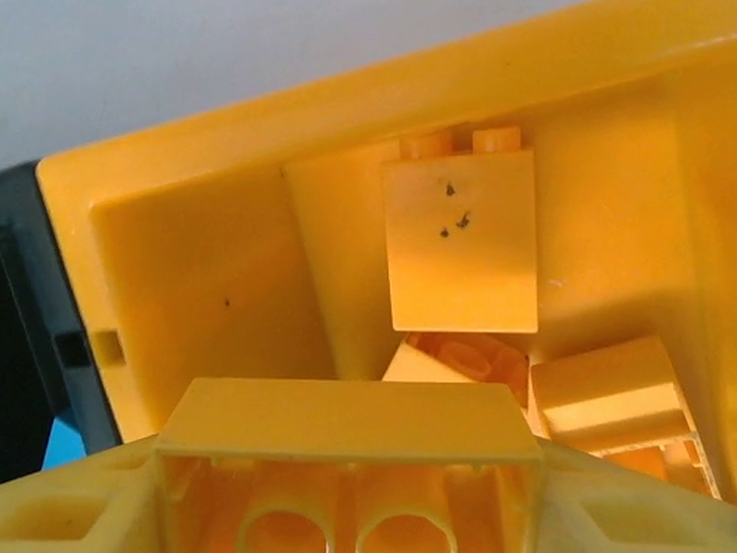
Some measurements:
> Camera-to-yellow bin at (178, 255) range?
4.5 inches.
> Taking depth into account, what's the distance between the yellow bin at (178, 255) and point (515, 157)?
2.8 inches.
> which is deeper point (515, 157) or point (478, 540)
Point (515, 157).
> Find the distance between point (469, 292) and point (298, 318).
2.1 inches.
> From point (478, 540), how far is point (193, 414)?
1.7 inches.
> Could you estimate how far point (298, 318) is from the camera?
6.3 inches.
